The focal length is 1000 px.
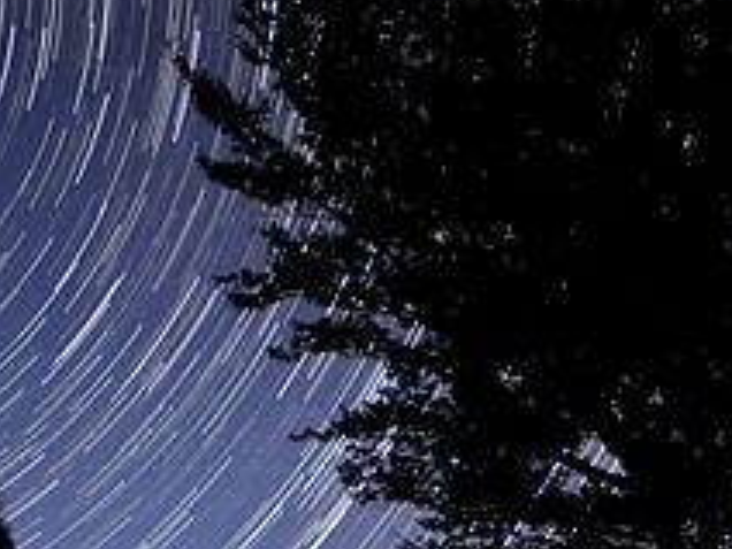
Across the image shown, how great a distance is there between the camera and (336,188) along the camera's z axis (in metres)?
10.2

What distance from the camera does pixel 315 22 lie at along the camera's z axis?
10.1m

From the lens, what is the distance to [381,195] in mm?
9913

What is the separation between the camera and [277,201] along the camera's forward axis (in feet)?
34.2

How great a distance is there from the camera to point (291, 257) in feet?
33.4

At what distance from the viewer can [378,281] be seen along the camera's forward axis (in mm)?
9880
